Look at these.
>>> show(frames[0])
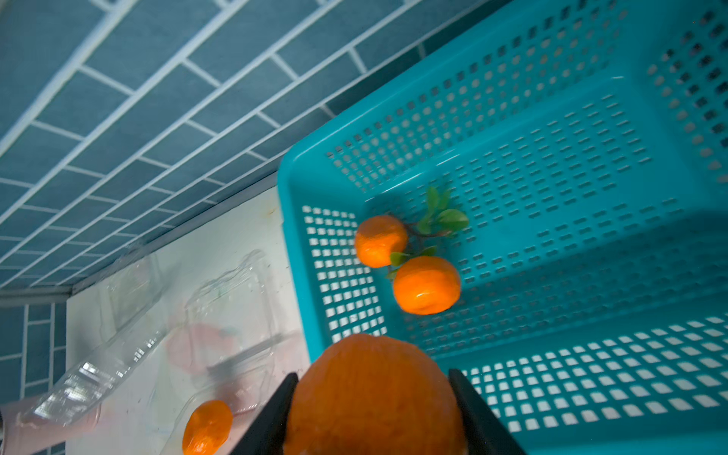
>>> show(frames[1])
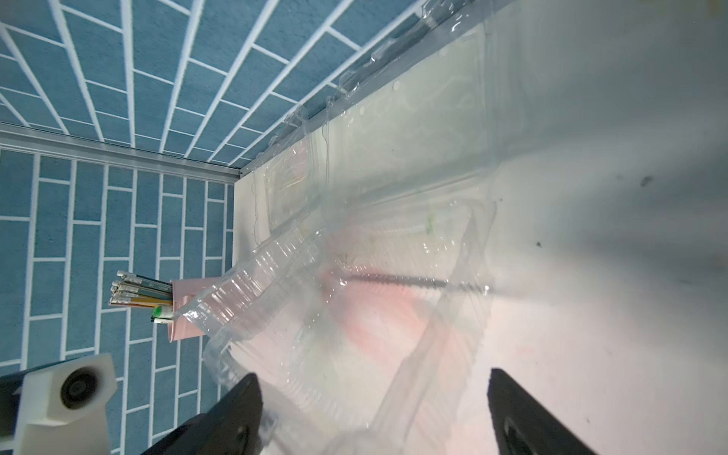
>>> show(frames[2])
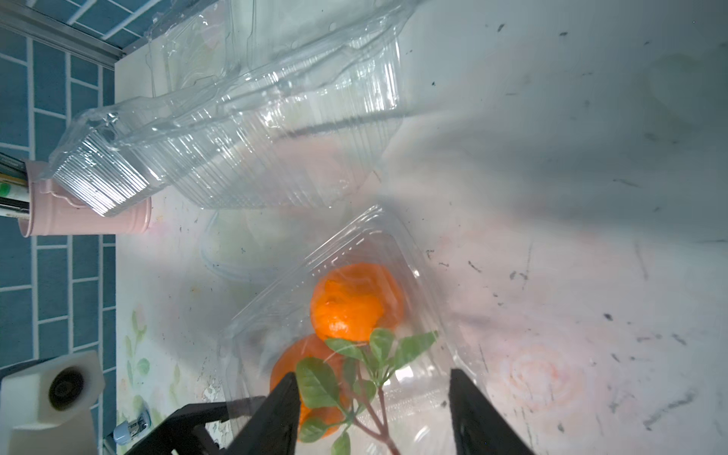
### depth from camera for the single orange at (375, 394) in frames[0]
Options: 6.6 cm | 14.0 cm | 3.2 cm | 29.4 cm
6.6 cm

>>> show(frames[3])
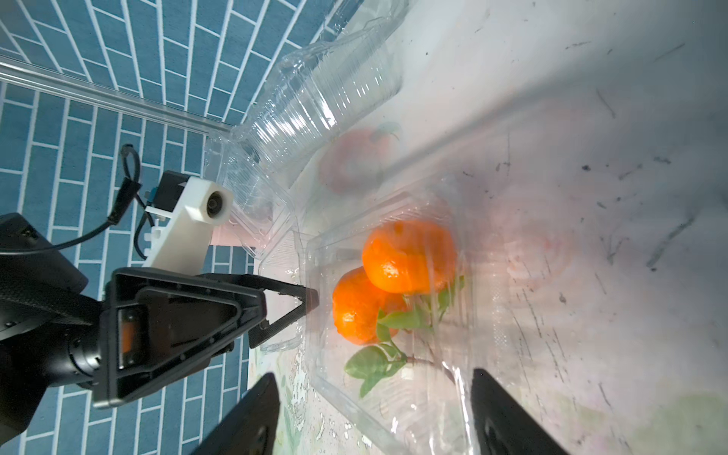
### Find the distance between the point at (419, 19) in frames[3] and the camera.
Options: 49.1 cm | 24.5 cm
24.5 cm

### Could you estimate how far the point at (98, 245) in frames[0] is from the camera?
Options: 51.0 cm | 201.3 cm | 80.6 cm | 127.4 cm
51.0 cm

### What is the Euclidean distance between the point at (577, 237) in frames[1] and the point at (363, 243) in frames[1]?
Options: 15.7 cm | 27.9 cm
15.7 cm

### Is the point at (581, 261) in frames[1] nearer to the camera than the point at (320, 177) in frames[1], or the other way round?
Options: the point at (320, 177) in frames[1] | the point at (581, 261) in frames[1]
the point at (581, 261) in frames[1]

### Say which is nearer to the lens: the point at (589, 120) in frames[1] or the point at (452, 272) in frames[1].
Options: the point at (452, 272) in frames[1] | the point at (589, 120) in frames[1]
the point at (589, 120) in frames[1]

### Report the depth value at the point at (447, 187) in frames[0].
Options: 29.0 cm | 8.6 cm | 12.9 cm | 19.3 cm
29.0 cm

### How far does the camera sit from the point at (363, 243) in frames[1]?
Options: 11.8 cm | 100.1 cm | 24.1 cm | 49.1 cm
24.1 cm

